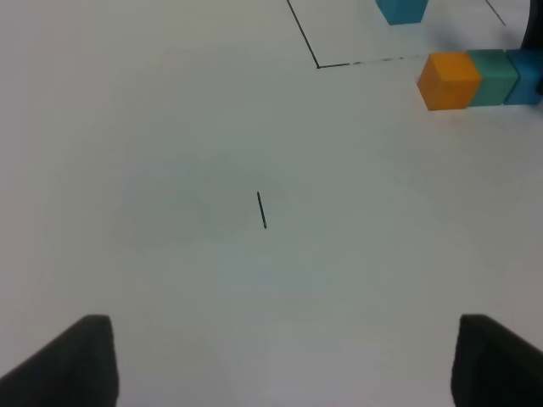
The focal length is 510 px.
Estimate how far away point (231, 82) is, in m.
0.523
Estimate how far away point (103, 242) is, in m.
0.408
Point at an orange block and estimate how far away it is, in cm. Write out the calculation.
Position in the image: (450, 80)
Edge pixels: (418, 81), (480, 81)
Apparent size = 480 - 418 = 62 px
Actual size ≈ 6.2 cm
Depth = focal length × actual size / apparent size = 510 × 6.2 / 62 = 51.0 cm
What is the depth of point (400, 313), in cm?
38.9
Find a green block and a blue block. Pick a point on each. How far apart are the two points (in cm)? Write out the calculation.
Green block: at (496, 69), depth ≈ 50.2 cm
Blue block: at (527, 61), depth ≈ 51.1 cm
Offset across the image ≈ 3.6 cm
Depth offset = 51.1 - 50.2 = 0.9 cm
Total distance = √(offset across the image² + depth offset²) = √(3.6² + 0.9²) = 3.7 cm
